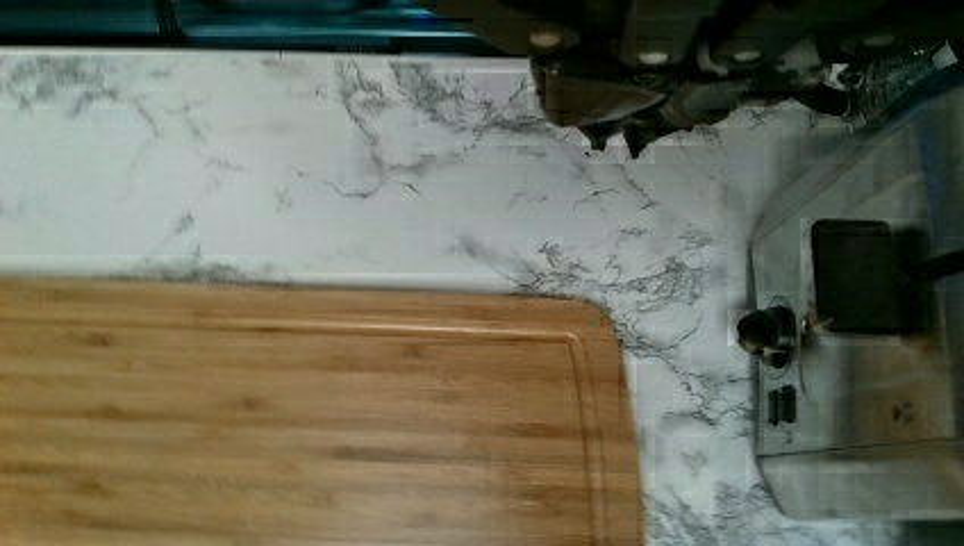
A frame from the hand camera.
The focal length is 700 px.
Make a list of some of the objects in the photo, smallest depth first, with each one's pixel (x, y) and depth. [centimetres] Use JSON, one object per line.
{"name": "stainless steel toaster", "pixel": [856, 335], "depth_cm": 23.5}
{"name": "wooden cutting board", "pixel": [133, 412], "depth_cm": 34.7}

